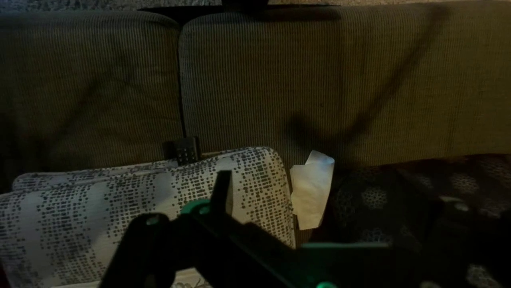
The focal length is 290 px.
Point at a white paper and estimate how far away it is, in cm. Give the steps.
Position in the image: (311, 175)
Endpoints: (302, 229), (314, 151)
Size in the image = √((314 - 302)² + (229 - 151)²) = 79 px
Physical size ≈ 19.6 cm
Distance from the camera = focal length · physical size / size in the image = 290 · 19.6 / 79 = 71.9 cm
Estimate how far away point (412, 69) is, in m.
0.654
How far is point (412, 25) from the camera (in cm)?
62.9
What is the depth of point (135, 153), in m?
0.664
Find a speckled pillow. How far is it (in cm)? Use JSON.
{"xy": [70, 210], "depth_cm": 51.7}
